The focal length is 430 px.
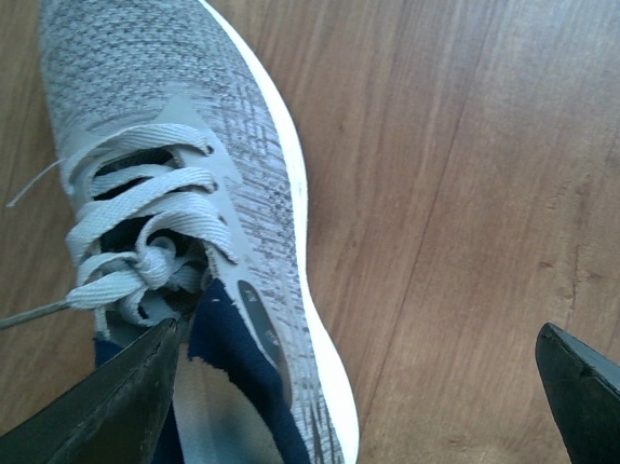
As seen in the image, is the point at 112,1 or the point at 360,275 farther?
the point at 360,275

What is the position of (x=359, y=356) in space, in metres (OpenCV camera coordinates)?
(0.024, 0.062, 0.212)

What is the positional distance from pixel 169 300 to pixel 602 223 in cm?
20.2

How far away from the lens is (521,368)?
21.0 cm

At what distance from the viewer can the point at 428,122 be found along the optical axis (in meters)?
0.20

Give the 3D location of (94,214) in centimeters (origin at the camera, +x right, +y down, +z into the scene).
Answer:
(-5.9, -0.5, 12.0)

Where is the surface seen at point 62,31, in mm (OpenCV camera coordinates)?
(-88, -71, 156)

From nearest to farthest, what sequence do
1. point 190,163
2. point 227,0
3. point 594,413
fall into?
point 594,413 → point 190,163 → point 227,0

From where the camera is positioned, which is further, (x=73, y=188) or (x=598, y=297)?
(x=598, y=297)

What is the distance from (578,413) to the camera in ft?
0.27

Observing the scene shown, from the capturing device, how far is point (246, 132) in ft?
0.51

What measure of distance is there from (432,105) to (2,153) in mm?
209

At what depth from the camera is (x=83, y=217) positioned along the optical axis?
123 mm

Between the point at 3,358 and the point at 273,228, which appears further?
the point at 3,358

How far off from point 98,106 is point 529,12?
0.637ft

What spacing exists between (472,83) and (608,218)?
0.09m

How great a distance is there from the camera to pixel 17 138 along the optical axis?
0.21m

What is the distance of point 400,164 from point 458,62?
0.06 meters

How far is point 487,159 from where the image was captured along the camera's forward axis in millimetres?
205

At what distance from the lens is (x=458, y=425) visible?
0.695ft

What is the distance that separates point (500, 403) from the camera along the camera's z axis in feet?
0.69

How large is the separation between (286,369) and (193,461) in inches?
1.60

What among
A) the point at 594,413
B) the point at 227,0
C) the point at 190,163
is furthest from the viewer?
the point at 227,0
